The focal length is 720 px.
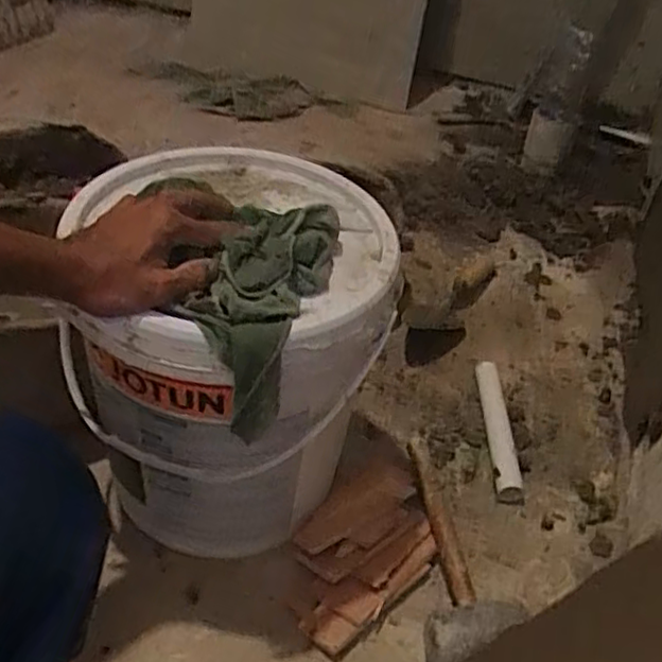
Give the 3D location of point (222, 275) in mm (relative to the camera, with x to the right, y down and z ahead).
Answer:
(-90, -46, 591)

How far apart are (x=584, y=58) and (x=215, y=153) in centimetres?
114.6

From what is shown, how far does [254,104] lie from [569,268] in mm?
1075

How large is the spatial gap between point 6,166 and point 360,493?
89.1 cm

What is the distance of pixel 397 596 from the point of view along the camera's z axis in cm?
75.0

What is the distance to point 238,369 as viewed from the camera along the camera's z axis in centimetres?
56.4

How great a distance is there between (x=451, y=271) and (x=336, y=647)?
0.786 m

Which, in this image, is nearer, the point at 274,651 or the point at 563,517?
the point at 274,651

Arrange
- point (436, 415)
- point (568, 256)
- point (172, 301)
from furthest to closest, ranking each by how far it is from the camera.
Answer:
point (568, 256) → point (436, 415) → point (172, 301)

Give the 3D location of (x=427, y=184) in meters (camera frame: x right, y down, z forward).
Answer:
(0.216, -0.331, 1.624)

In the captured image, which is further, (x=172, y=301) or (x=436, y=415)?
(x=436, y=415)

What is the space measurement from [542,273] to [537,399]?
13.86 inches

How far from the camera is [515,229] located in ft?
4.790

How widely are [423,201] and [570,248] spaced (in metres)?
0.375

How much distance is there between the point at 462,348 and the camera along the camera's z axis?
44.56 inches

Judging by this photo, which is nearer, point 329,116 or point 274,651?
point 274,651

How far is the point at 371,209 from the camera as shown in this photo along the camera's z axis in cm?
75.7

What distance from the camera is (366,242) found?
69.6cm

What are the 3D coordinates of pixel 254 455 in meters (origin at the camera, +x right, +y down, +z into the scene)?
(-0.069, 0.112, 0.643)

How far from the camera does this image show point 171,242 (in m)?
0.575

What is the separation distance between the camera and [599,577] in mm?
465

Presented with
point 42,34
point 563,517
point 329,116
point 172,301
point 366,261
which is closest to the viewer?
point 172,301

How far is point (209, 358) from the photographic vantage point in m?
0.553
